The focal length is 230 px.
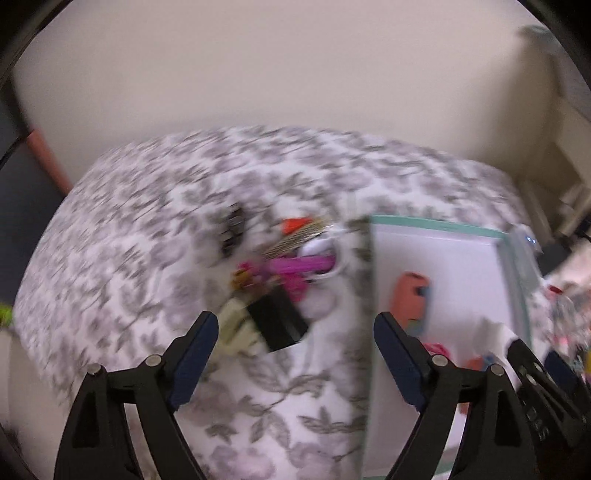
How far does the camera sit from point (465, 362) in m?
0.18

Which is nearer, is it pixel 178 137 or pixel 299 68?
pixel 299 68

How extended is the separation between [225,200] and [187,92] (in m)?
0.36

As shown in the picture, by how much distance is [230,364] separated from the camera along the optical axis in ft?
0.69

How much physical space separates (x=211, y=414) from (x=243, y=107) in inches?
21.90

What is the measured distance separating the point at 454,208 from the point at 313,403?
33.5cm

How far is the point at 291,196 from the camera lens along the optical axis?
0.32 m

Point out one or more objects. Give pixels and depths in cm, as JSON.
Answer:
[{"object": "pink stick", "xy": [299, 266], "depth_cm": 22.0}, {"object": "black block", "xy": [279, 321], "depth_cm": 18.7}]

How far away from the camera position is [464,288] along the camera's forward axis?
0.732 ft

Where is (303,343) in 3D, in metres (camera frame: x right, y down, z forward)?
(0.009, 0.090, 0.217)

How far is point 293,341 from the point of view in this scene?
185 millimetres

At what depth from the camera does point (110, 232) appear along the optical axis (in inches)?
12.82

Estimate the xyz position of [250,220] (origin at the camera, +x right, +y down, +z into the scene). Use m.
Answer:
(-0.059, -0.045, 0.303)

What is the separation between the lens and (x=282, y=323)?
18.7cm

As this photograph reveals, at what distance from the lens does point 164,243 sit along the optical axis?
0.30 metres

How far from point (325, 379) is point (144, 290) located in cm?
25.4

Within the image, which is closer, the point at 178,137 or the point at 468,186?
the point at 468,186

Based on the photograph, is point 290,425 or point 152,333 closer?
point 290,425
